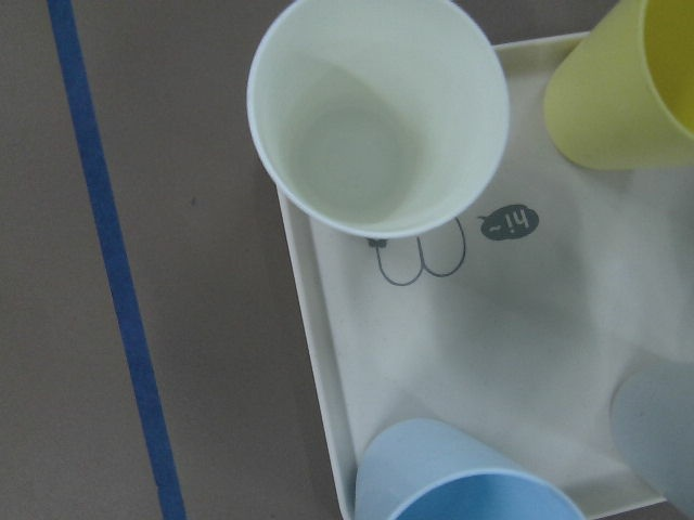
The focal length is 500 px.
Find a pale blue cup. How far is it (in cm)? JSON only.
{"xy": [425, 470], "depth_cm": 17.4}
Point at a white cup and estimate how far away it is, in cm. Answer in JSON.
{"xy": [380, 98], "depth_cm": 21.3}
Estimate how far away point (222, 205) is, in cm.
22.5
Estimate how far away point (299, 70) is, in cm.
17.9
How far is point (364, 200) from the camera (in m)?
0.230
